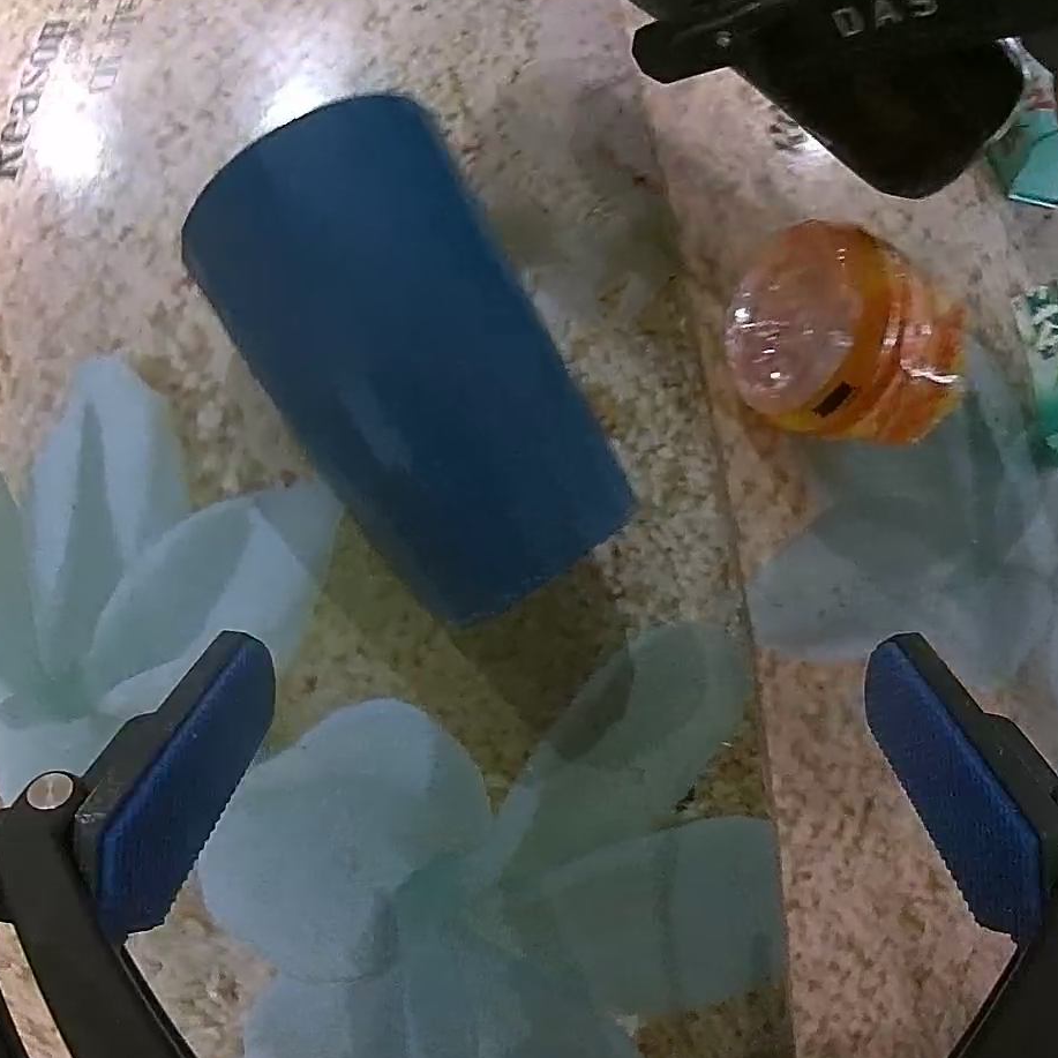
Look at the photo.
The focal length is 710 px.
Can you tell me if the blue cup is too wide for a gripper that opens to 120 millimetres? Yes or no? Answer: No.
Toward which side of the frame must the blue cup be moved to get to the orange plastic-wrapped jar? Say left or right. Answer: right
